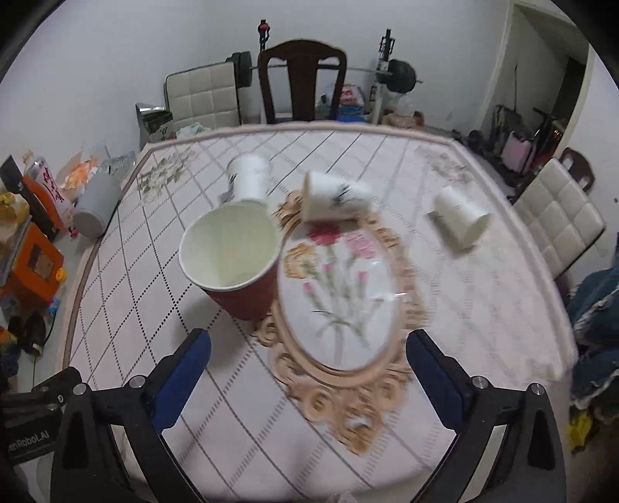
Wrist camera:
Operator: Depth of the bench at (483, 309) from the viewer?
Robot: I'd say 27.6 centimetres.
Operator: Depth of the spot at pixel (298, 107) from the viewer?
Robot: I'd say 99.3 centimetres.
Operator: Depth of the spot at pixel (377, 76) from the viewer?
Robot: I'd say 153.9 centimetres.
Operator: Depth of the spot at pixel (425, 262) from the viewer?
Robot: I'd say 31.8 centimetres.
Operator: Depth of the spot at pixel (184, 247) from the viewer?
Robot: I'd say 18.6 centimetres.
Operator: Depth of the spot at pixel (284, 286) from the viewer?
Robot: I'd say 29.1 centimetres.
